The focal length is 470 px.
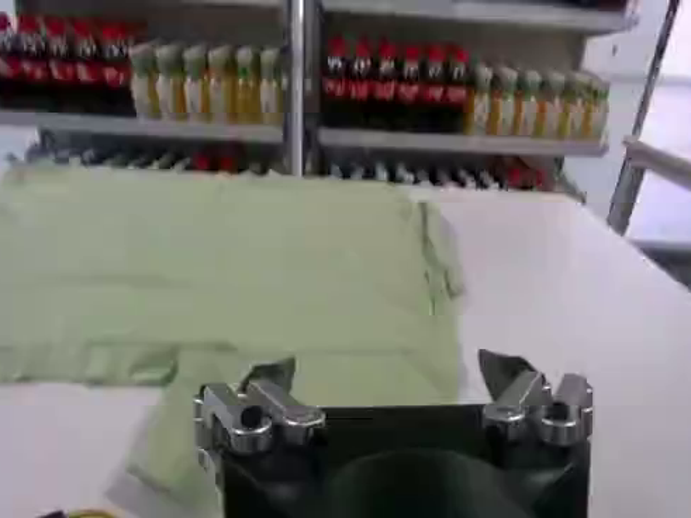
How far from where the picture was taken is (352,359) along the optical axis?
329 mm

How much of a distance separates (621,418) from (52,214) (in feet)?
1.887

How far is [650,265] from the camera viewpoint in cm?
48.7

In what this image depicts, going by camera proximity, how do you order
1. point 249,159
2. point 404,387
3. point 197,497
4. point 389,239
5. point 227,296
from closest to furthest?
1. point 197,497
2. point 404,387
3. point 227,296
4. point 389,239
5. point 249,159

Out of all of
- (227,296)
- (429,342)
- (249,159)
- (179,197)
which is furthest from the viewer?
(249,159)

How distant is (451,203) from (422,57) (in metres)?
0.792

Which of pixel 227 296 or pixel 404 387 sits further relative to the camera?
pixel 227 296

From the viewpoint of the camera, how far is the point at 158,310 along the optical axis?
377mm

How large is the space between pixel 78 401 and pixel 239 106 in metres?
1.230

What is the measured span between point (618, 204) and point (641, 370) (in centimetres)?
114.7

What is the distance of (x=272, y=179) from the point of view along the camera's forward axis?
2.217 feet

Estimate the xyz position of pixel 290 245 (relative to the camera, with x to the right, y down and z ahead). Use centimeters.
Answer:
(-5.6, -1.4, 49.1)

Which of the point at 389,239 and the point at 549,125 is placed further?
the point at 549,125

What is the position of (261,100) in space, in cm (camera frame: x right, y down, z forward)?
(-24.1, -45.7, 137.5)

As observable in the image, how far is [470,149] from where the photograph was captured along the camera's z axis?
4.577 ft

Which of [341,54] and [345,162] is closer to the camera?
[341,54]

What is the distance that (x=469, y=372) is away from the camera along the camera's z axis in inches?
12.67

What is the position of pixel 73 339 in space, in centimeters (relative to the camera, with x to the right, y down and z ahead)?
(-19.1, 5.7, 33.9)

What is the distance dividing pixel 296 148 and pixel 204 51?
37.1cm

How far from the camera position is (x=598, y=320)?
388 millimetres

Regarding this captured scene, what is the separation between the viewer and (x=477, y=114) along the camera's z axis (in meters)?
1.357

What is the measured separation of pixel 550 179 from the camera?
4.844 ft

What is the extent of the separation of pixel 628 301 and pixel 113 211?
1.811 ft
